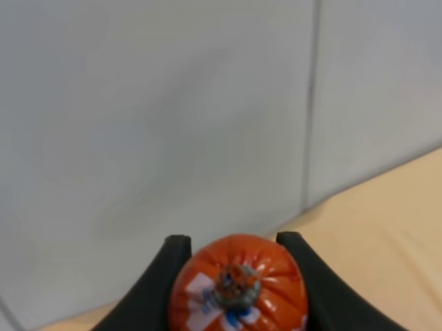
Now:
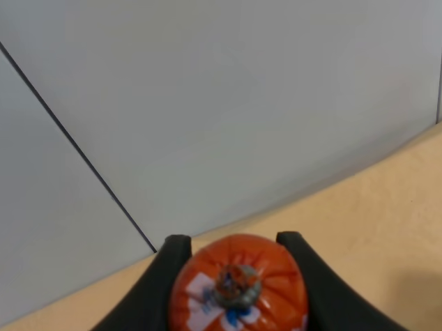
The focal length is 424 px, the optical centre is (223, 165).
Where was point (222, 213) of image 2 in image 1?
[95, 296]
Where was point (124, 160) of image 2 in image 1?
out of view
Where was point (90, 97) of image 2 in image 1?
out of view
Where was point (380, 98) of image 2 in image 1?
[253, 193]
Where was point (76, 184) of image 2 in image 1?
out of view
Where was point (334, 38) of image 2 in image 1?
[214, 140]
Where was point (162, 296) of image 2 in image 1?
on the gripper
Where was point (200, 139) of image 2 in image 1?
[78, 221]
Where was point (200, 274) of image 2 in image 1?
moved
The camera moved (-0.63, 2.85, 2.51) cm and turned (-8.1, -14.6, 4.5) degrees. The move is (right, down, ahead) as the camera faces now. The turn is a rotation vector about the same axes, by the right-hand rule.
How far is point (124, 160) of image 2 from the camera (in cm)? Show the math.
In image 1: out of view, so can't triangulate
Depth ≈ 42.7 cm
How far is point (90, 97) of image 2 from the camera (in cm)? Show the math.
In image 1: out of view, so can't triangulate
Depth ≈ 37.1 cm
